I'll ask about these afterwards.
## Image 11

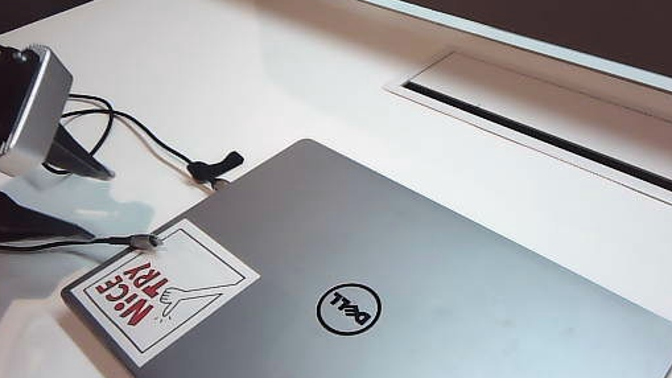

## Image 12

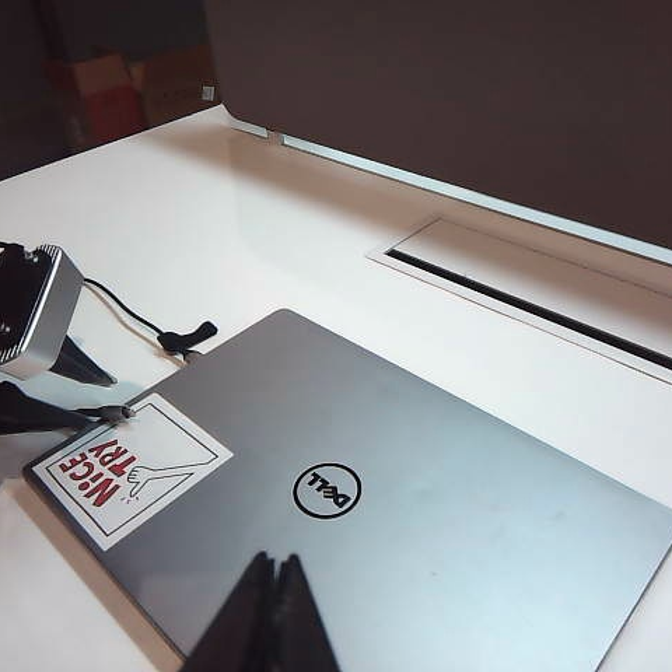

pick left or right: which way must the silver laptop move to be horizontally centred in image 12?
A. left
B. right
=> A.
